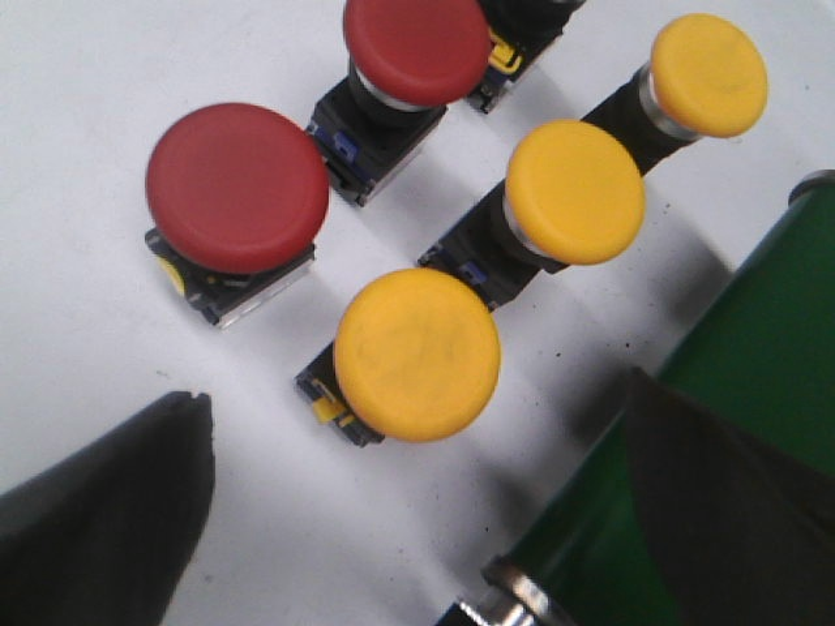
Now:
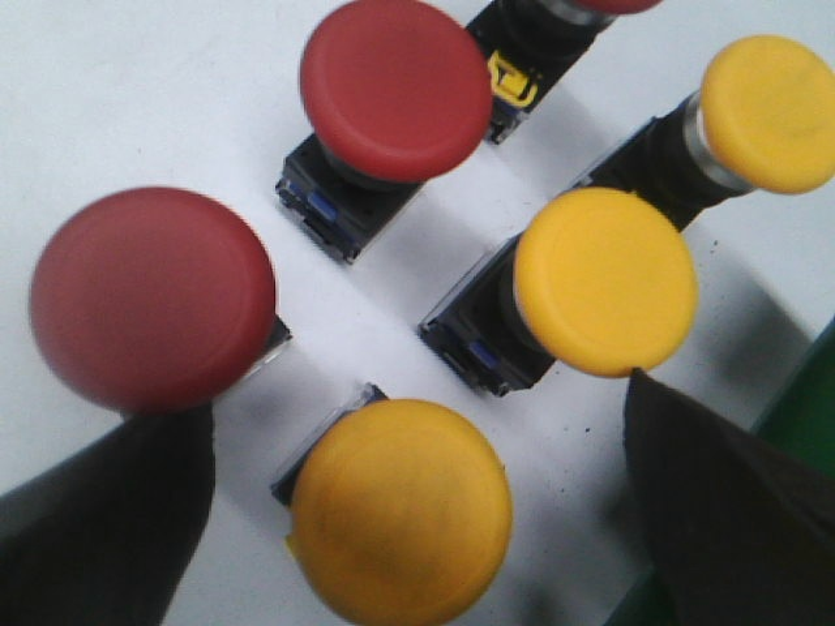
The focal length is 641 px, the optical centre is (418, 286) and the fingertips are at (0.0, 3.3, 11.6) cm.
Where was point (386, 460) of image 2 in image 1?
[408, 308]
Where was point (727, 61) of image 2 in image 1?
[670, 33]
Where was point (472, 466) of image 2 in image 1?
[472, 317]
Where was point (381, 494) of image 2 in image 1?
[404, 332]
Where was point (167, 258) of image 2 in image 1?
[249, 152]
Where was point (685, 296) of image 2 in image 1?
[636, 204]
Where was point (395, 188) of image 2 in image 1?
[409, 124]
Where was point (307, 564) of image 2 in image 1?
[349, 378]
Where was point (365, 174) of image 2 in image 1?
[389, 101]
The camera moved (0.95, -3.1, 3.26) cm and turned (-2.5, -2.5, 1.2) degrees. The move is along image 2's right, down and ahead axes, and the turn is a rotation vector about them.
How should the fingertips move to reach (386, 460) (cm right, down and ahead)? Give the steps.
In image 1: (408, 308)
Lens distortion: small
With the camera's turn undone = (408, 308) rotated by (2.5, 2.5, -1.2) degrees = (436, 280)
Parallax in y = 280 - 460 = -180 px
Pixels from centre = 280 - 286 = -6 px
Depth = (focal length × move down - pixels from centre × move ahead) / parallax = (641 × (-3.1) - (-6) × 3.26) / (-180) = (-1987.1 - (-19.56)) / (-180) = -1967.54 / (-180) = 10.9 cm
Right of the camera = (x - centre x) × depth / focal length = (386 - 418) × 10.9 / 641 = -0.5 cm
Down from the camera = (y - centre y) × depth / focal length = (460 - 286) × 10.9 / 641 = 3.0 cm
Offset = (right, down, depth) - fingertips = (-0.5, 3.0, 10.9) - (0.0, 3.3, 11.6) = (-0.5, -0.3, -0.7) cm
Between the fingers? yes
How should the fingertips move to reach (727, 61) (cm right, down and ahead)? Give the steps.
In image 1: (670, 33)
Lens distortion: small
With the camera's turn undone = (670, 33) rotated by (2.5, 2.5, -1.2) degrees = (702, -11)
Parallax in y = -11 - 61 = -72 px
Pixels from centre = -11 - 286 = -297 px
Depth = (focal length × move down - pixels from centre × move ahead) / parallax = (641 × (-3.1) - (-297) × 3.26) / (-72) = (-1987.1 - (-968.22)) / (-72) = -1018.88 / (-72) = 14.2 cm
Right of the camera ≈ 6.7 cm
Down from the camera ≈ -4.9 cm
Offset = (right, down, depth) - fingertips = (6.7, -4.9, 14.2) - (0.0, 3.3, 11.6) = (6.7, -8.2, 2.6) cm
Between the fingers? no
